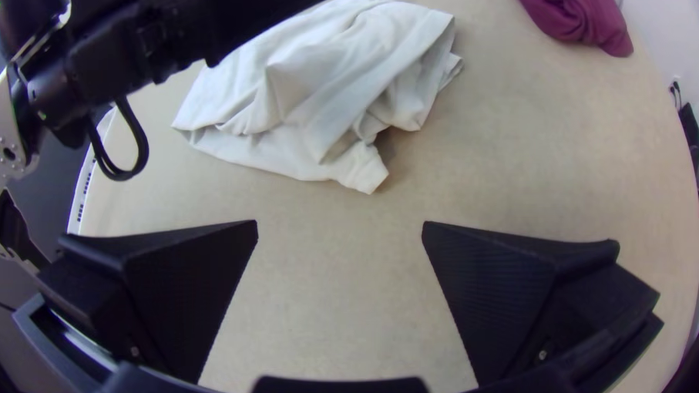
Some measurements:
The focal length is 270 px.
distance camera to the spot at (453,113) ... 19 cm
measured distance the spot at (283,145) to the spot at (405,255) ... 15 cm
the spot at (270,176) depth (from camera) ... 24 cm
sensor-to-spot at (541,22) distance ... 17 cm
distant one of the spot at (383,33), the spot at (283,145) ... the spot at (283,145)
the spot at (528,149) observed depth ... 16 cm
